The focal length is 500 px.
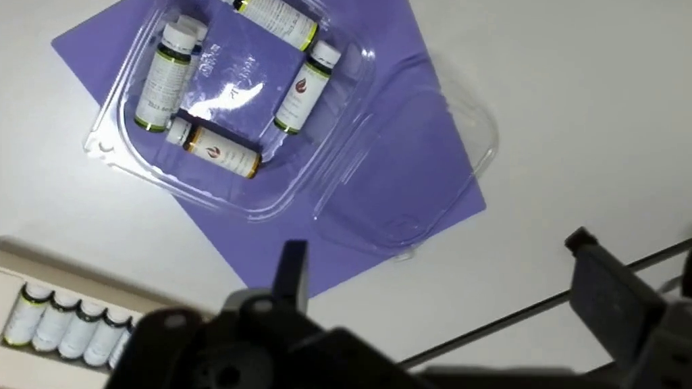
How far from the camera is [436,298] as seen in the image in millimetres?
571

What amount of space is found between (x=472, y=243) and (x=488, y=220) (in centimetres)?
3.1

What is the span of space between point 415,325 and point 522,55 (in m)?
0.32

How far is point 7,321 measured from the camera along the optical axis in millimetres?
453

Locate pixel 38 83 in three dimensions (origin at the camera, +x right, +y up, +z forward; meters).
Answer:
(-0.237, 0.085, 0.386)

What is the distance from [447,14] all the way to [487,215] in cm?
21.4

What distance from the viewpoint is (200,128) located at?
1.356ft

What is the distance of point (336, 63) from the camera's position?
0.42 metres

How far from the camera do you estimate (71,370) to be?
499 millimetres

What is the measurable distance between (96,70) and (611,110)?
1.545 ft

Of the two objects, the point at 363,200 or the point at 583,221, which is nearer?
the point at 363,200

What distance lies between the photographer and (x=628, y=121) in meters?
0.51

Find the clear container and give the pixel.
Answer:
[102, 144]

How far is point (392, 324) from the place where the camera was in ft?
1.89

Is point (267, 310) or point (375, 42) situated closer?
point (267, 310)

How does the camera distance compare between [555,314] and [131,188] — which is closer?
[131,188]

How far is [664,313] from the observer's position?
0.371 ft

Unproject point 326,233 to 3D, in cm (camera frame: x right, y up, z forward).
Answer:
(-2.0, -3.9, 49.6)

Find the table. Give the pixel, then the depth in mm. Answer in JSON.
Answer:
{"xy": [591, 95], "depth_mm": 482}
